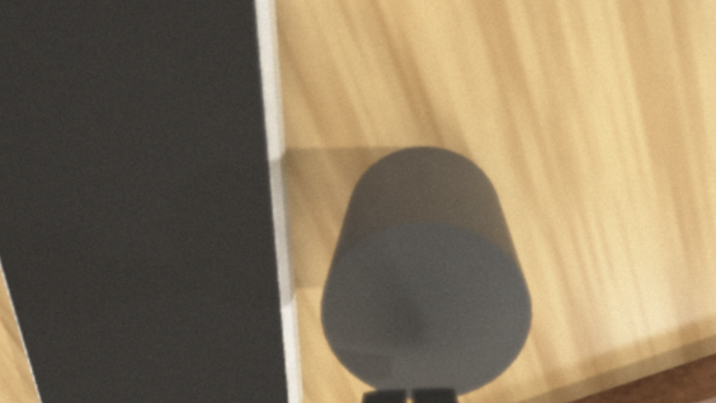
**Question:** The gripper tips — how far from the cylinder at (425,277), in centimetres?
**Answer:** 2.0

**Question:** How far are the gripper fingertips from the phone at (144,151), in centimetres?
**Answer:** 7.4

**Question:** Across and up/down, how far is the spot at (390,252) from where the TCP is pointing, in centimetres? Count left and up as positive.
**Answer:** [+0.3, +2.3]

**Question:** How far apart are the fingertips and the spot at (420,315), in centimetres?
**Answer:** 1.3

